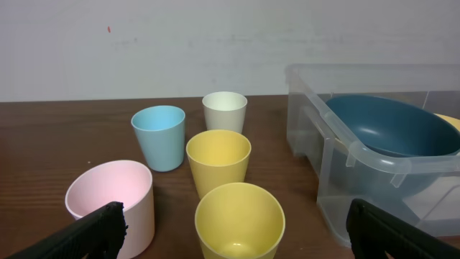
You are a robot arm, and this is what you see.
The along-axis distance from the fingertips to the light blue cup seen at column 159, row 121 works out to 26.2 centimetres.
Ignoring sideways offset, the yellow cup seen at column 240, row 221 is ahead of the fingertips along the gripper's axis by 10.4 centimetres.
The along-axis distance from the fingertips to the pink cup seen at column 117, row 180 works out to 13.6 centimetres.
The lateral move that lines the hand up with the light blue cup seen at column 159, row 121 is 11.3 centimetres left.
